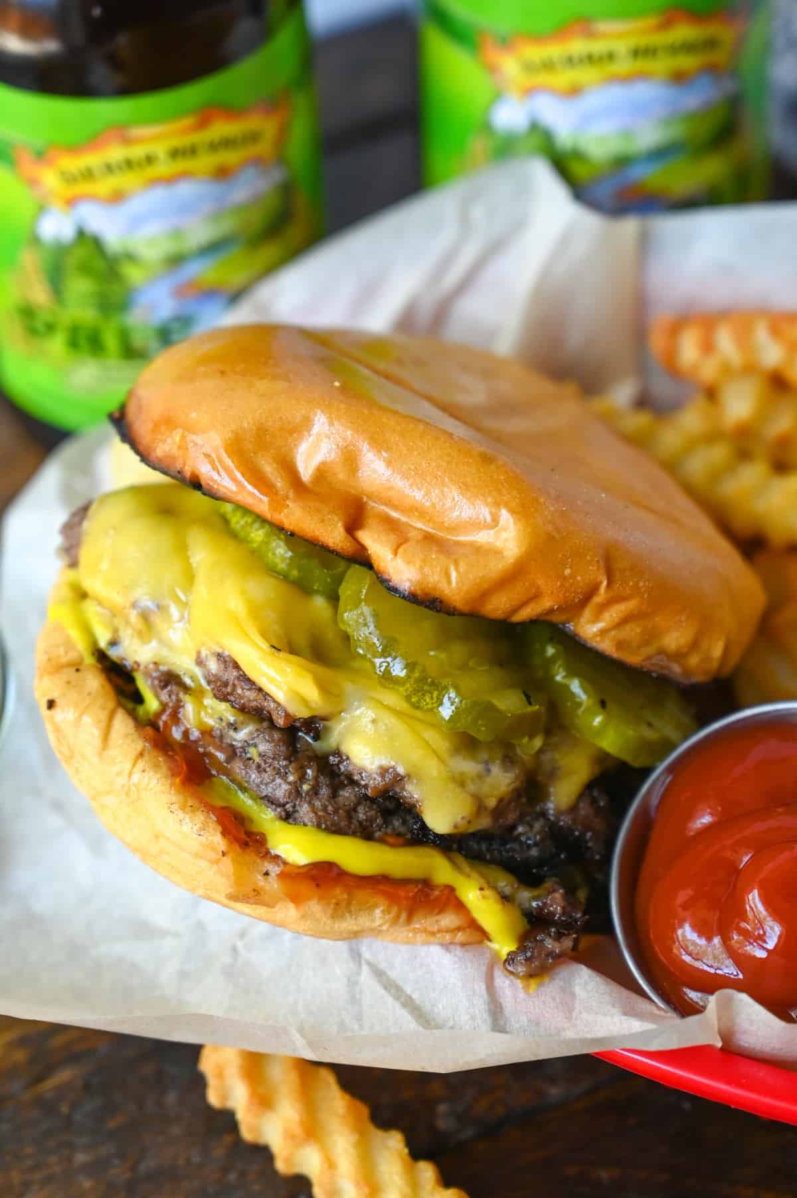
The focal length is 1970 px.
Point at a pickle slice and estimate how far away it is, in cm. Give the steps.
Position in the image: (441, 661)
Endpoints: (341, 592), (542, 731)
Size in pixels = √((542 − 341)² + (731 − 592)²) = 244 px
Real size ≈ 3.9 cm
Depth = focal length × real size / size in pixels = 1970 × 3.9 / 244 = 31.5 cm
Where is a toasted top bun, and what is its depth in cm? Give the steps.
Position in the image: (452, 483)
Endpoints: (150, 368), (759, 607)
Size in pixels = √((759 − 150)² + (607 − 368)²) = 654 px
Real size ≈ 10.5 cm
Depth = focal length × real size / size in pixels = 1970 × 10.5 / 654 = 31.6 cm
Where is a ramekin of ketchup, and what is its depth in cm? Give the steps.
Position in the image: (716, 866)
Endpoints: (692, 1013), (737, 713)
Size in pixels = √((737 − 692)² + (1013 − 713)²) = 303 px
Real size ≈ 4.9 cm
Depth = focal length × real size / size in pixels = 1970 × 4.9 / 303 = 31.9 cm
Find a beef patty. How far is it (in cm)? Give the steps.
Position in the image: (388, 798)
Endpoints: (62, 554), (604, 898)
Size in pixels = √((604 − 62)² + (898 − 554)²) = 642 px
Real size ≈ 10.5 cm
Depth = focal length × real size / size in pixels = 1970 × 10.5 / 642 = 32.2 cm
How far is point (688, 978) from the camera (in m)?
0.319
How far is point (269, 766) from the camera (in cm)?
31.7
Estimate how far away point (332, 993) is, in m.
0.333
